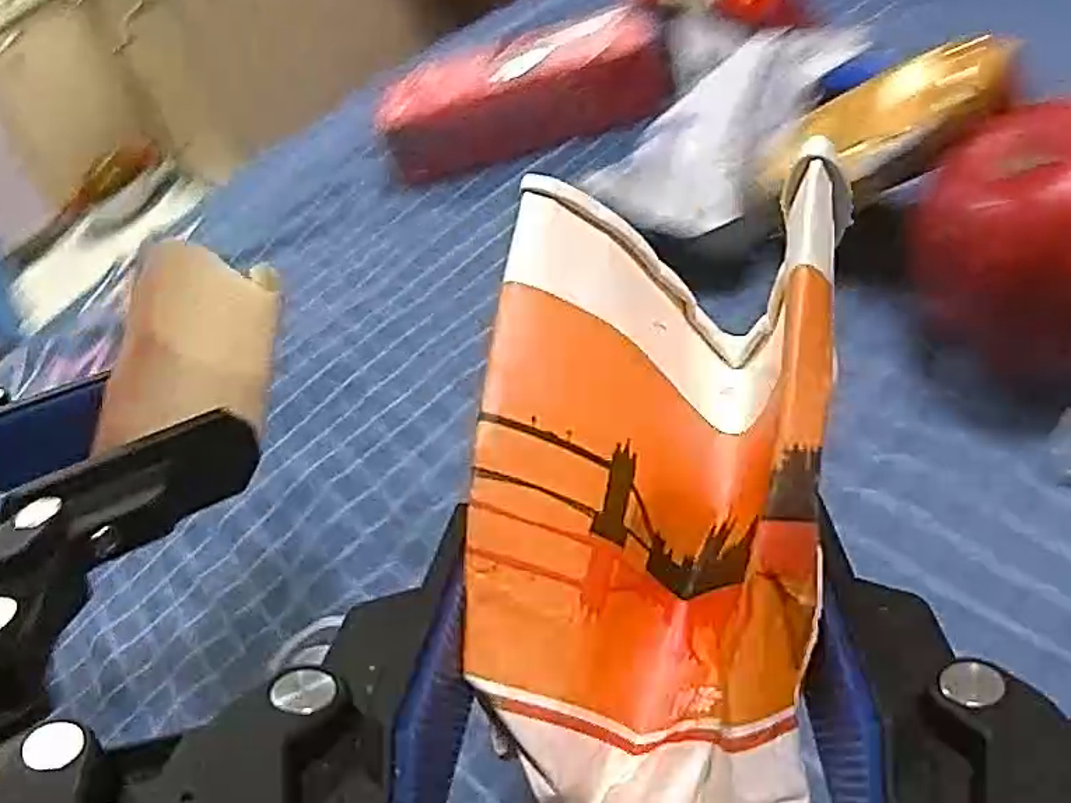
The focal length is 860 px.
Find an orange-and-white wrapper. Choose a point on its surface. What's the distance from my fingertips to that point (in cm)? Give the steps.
Where the fingertips would meet: at (649, 562), depth ≈ 12.9 cm
Orange-and-white wrapper: at (644, 479), depth ≈ 10.4 cm
Forward = object depth - fingertip depth = 10.4 - 12.9 = -2.5 cm
Right of the fingertips ≈ -0.1 cm
Down from the fingertips ≈ -1.8 cm
Distance = sqrt(forward^2 + right^2 + down^2) = sqrt((-2.5)^2 + (-0.1)^2 + (-1.8)^2) = 3.1 cm
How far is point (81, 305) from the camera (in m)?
0.401
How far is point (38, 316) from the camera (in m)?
1.943
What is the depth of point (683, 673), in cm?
9.7
